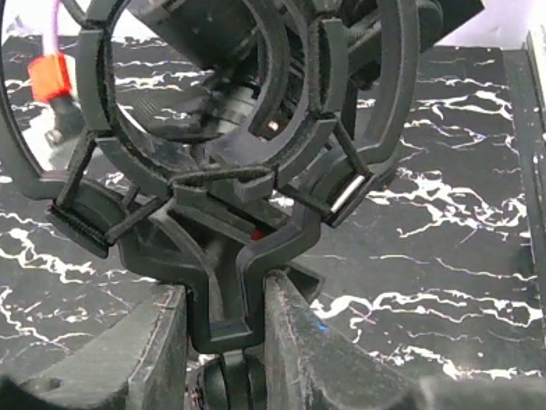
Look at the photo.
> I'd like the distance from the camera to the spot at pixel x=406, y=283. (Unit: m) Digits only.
0.512
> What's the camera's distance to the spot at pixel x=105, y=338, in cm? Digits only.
9.2
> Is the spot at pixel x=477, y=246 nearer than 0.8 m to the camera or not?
Yes.
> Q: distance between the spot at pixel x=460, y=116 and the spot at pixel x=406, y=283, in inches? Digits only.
9.4
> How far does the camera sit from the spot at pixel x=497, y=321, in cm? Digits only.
48.6
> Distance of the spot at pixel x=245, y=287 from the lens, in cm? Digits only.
13.5
